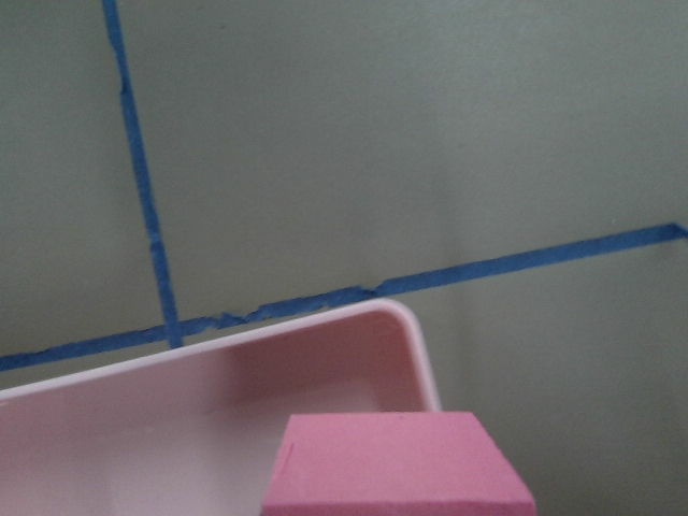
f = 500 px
- measured depth of point <181, 277>: 323 mm
- nearer the camera, point <436, 423> or point <559, 421>: point <436, 423>
- 3D dist point <559, 421> to point <383, 162>: 184 mm
- dist point <472, 194> to point <181, 277>: 191 mm
- point <453, 31> depth value: 302 mm
- depth at point <383, 162>: 306 mm
- point <472, 194> z-depth: 297 mm
- point <218, 309> → point <436, 423> length: 195 mm
